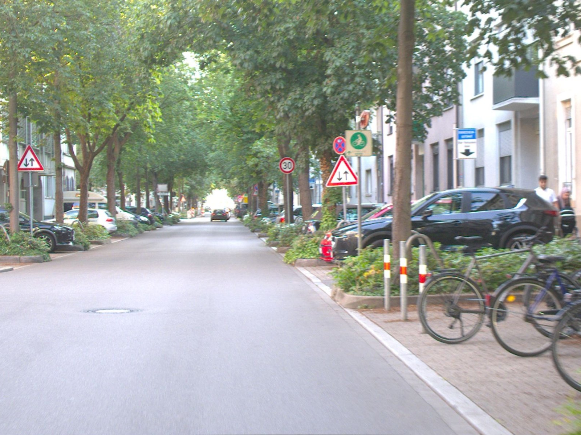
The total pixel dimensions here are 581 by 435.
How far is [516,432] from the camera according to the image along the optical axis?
8.09 meters

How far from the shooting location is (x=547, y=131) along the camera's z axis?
3513 centimetres

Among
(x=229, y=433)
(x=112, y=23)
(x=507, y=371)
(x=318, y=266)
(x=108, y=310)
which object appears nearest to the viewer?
(x=229, y=433)

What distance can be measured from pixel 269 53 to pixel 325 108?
248 cm

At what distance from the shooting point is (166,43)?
100ft

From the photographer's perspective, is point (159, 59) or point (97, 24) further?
point (97, 24)

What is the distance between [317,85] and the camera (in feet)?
100.0

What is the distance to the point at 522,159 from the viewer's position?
35.6 meters

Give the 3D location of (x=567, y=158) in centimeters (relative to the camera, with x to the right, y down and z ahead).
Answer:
(699, -147, 3134)

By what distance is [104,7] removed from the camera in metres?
33.7

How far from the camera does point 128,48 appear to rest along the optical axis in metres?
32.7

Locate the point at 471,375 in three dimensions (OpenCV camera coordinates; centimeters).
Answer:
(155, 134, 1066)

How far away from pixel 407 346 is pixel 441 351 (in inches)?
21.0

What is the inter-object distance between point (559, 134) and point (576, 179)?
5.48 ft

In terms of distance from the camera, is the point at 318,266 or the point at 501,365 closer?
the point at 501,365

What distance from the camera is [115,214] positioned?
62.3m

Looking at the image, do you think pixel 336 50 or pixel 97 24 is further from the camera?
pixel 97 24

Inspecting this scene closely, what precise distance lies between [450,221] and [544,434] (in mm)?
15863

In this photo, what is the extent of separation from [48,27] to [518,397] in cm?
2432

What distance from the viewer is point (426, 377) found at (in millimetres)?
10686

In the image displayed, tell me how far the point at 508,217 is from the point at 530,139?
39.3 ft

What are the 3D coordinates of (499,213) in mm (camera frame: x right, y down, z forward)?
(3994, -69, 23737)

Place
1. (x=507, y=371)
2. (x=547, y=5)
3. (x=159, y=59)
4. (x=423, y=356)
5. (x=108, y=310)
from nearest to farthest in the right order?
1. (x=507, y=371)
2. (x=423, y=356)
3. (x=547, y=5)
4. (x=108, y=310)
5. (x=159, y=59)
